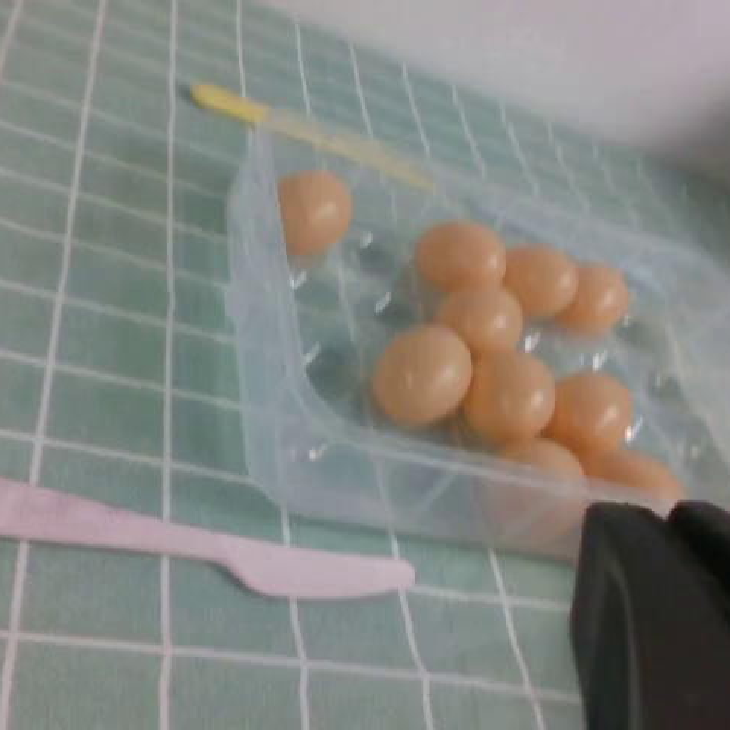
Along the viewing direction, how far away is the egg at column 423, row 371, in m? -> 0.396 m
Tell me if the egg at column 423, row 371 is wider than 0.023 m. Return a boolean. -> True
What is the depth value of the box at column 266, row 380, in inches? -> 13.8 in
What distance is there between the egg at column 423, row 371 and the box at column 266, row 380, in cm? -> 7.9 cm
